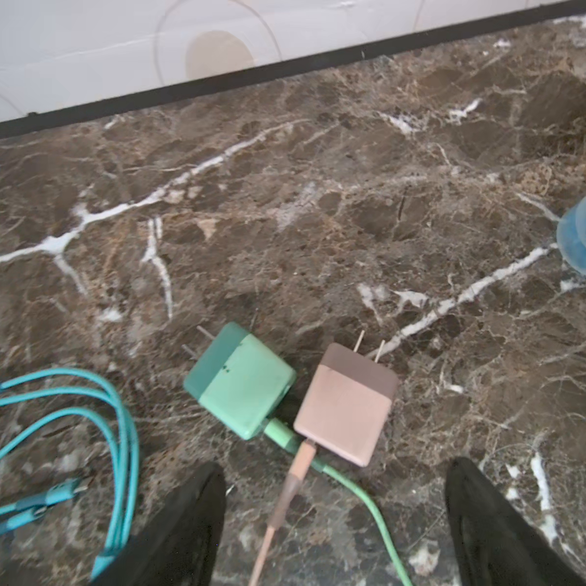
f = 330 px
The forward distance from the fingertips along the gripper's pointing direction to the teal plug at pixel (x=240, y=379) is 72 millimetres.
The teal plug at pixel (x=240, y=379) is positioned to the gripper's left.
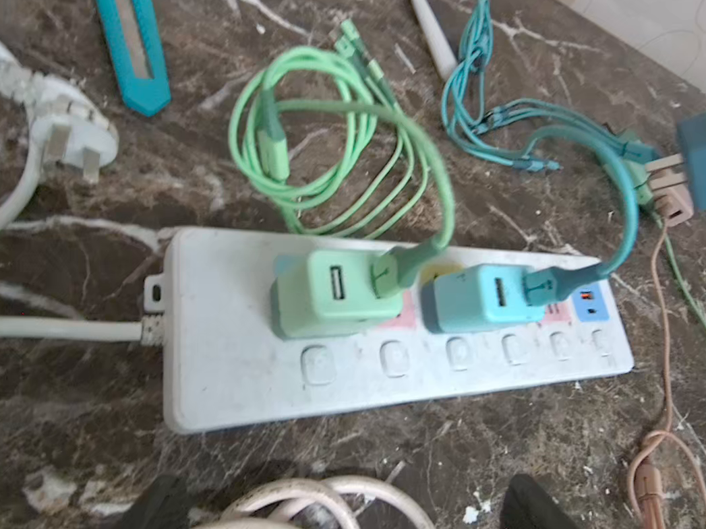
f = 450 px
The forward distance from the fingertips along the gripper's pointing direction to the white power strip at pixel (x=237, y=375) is 81 millimetres.
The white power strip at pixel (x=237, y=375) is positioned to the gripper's left.
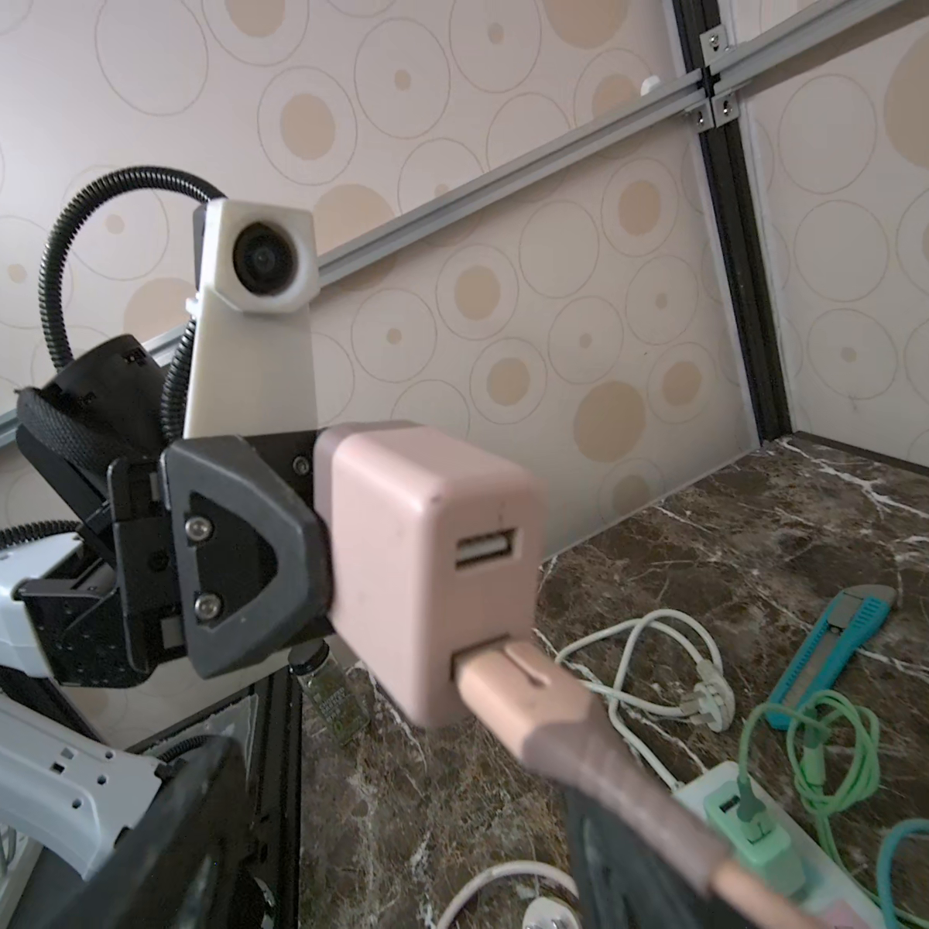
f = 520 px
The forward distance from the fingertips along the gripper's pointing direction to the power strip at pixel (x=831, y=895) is 87 millimetres.
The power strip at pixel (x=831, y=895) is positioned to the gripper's right.
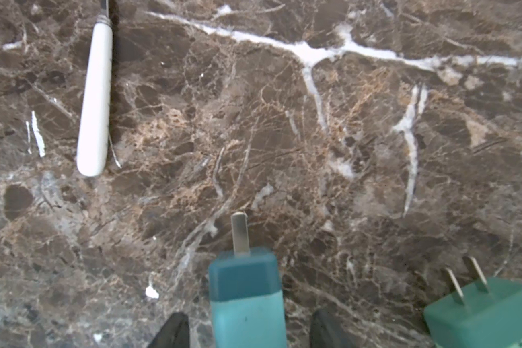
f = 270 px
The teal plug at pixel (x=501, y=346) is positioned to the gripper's right.
